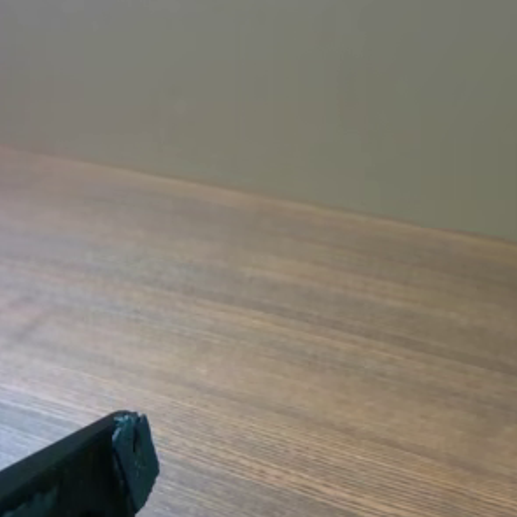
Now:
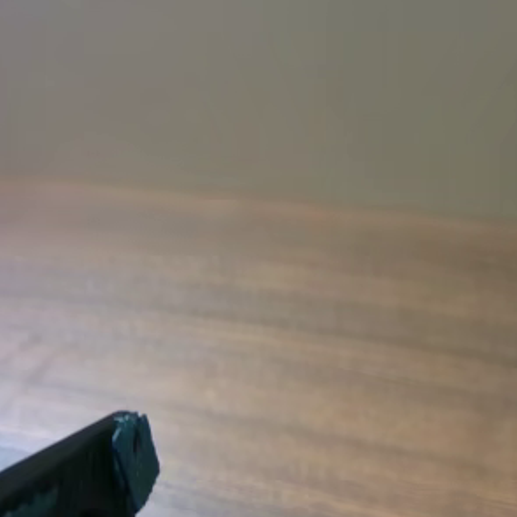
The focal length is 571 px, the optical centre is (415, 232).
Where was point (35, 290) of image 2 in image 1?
[32, 253]
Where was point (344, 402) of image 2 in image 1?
[339, 391]
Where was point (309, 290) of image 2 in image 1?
[311, 283]
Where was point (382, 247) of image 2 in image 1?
[388, 253]
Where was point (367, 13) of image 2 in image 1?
[399, 20]
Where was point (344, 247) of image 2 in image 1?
[349, 249]
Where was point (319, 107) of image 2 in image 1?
[340, 109]
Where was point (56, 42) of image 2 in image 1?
[88, 20]
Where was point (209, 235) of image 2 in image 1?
[214, 223]
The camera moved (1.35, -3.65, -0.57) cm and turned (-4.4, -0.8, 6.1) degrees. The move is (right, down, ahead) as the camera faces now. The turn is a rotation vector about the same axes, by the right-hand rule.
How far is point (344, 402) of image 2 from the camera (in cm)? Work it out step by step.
In image 1: (339, 391)
Lens distortion: small
With the camera's turn undone = (339, 391) rotated by (4.4, 0.8, -6.1) degrees = (363, 351)
Disparity in y = 351 − 402 = -51 px
Pixels from centre = 351 − 232 = 119 px
Depth = (focal length × move down − pixels from centre × move ahead) ÷ disparity = (571 × (-3.65) − 119 × (-0.57)) ÷ (-51) = (-2084.15 − (-67.83)) ÷ (-51) = -2016.32 ÷ (-51) = 39.5 cm
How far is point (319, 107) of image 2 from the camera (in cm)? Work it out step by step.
In image 1: (340, 109)
Lens distortion: small
With the camera's turn undone = (340, 109) rotated by (4.4, 0.8, -6.1) degrees = (332, 71)
Disparity in y = 71 − 107 = -36 px
Pixels from centre = 71 − 232 = -161 px
Depth = (focal length × move down − pixels from centre × move ahead) ÷ disparity = (571 × (-3.65) − (-161) × (-0.57)) ÷ (-36) = (-2084.15 − 91.77) ÷ (-36) = -2175.92 ÷ (-36) = 60.4 cm
